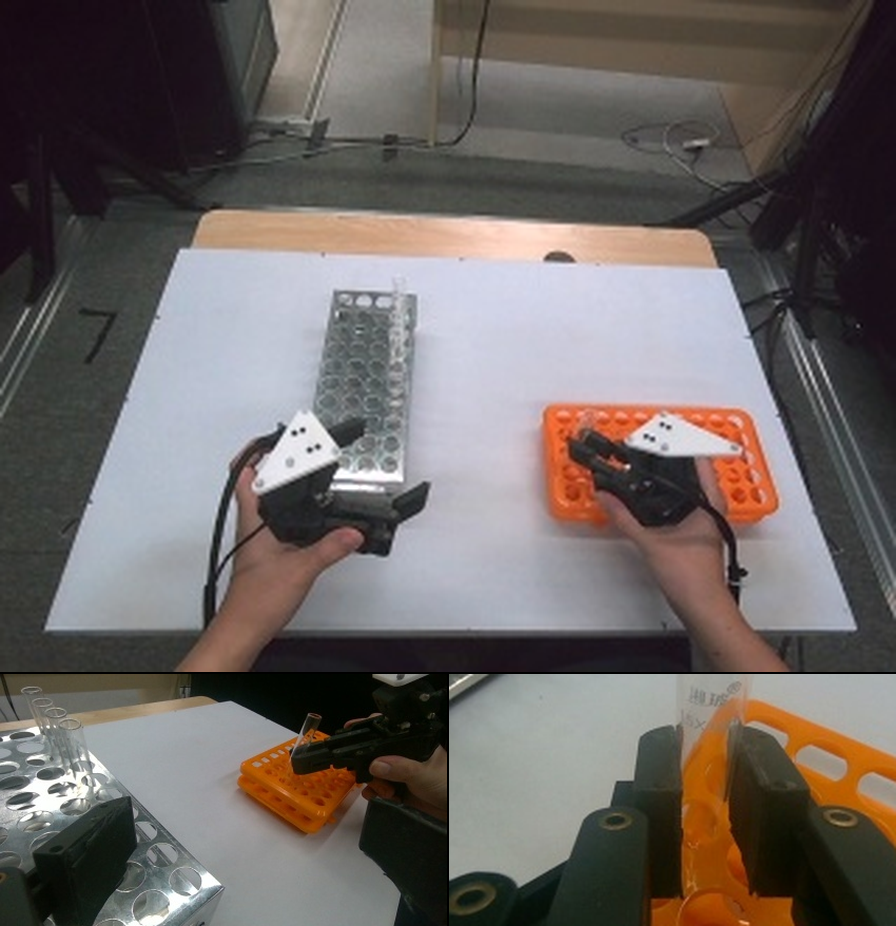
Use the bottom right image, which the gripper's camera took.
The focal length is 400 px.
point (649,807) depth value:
0.078 meters.
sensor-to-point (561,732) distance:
0.214 meters.
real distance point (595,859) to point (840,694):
0.202 meters.
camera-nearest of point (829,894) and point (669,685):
Point (829,894).
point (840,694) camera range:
0.219 meters.
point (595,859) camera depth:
0.064 meters.
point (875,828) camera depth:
0.071 meters.
